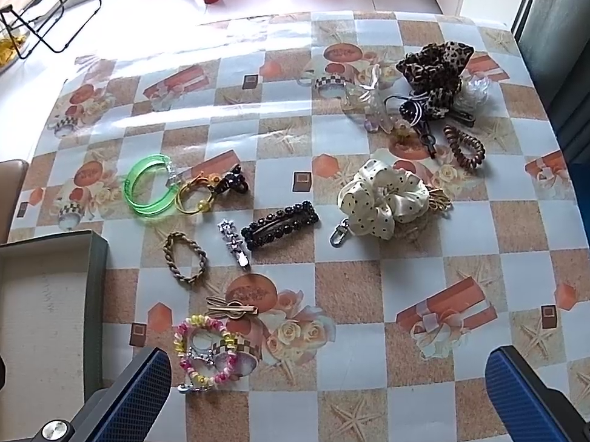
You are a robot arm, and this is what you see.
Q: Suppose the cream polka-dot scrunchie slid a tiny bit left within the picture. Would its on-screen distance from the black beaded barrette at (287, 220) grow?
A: no
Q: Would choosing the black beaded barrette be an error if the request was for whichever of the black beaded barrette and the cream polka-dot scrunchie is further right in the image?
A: yes
